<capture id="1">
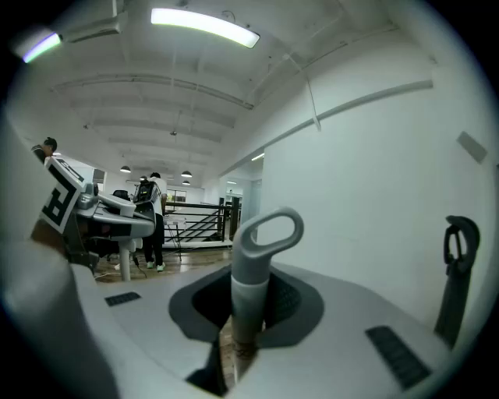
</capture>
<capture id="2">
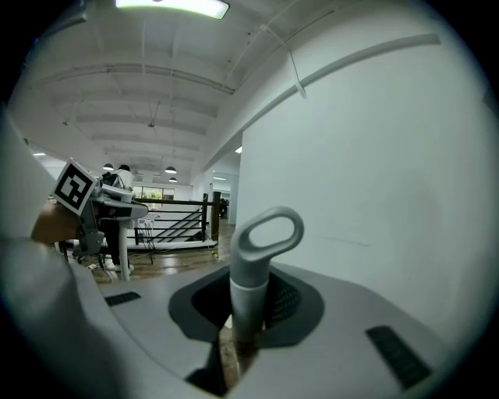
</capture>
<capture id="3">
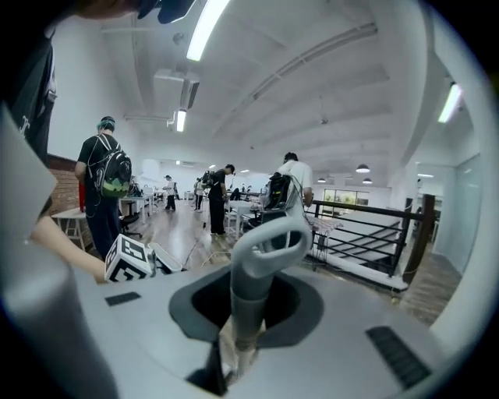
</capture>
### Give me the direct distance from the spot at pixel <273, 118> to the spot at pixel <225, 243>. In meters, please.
3.95

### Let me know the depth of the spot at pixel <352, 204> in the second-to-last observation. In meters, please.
0.52

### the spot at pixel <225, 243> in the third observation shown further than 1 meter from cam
yes

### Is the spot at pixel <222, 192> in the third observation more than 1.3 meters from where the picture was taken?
yes

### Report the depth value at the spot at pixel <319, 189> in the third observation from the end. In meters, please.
1.08

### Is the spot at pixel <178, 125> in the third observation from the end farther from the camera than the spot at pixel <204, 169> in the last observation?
no

